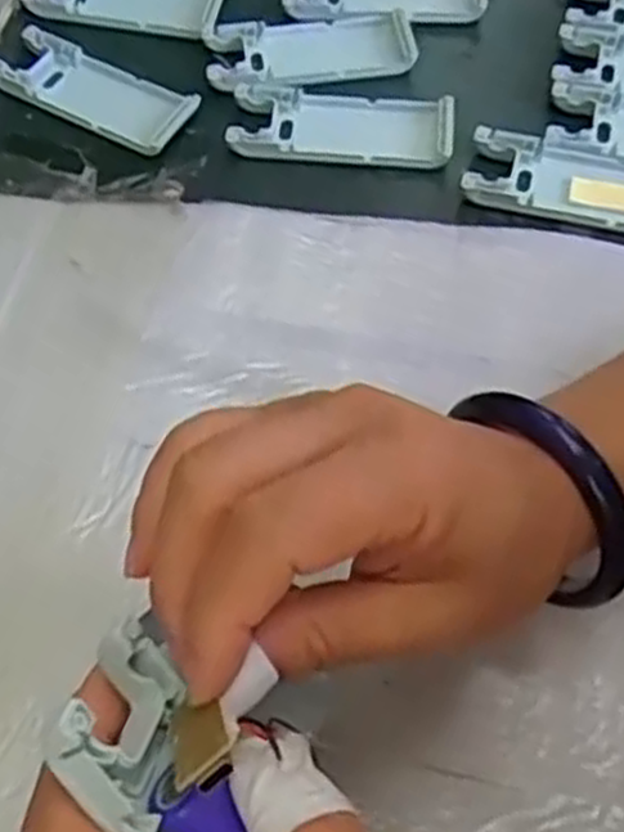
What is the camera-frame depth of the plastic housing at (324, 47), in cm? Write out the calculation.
Opposite edges: (207, 65), (418, 50)
Actual size across the view ≈ 10.7 cm
Size in pixels = √((418 - 207)² + (65 - 50)²) = 212 px
Focal length ≈ 970 px
Depth = focal length · actual size / size in pixels = 970 · 10.7 / 212 = 49.0 cm
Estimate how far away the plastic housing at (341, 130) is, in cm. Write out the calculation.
Opposite edges: (226, 128), (453, 140)
Actual size across the view ≈ 10.9 cm
Size in pixels = √((453 - 226)² + (140 - 128)²) = 227 px
Depth = focal length · actual size / size in pixels = 970 · 10.9 / 227 = 46.6 cm
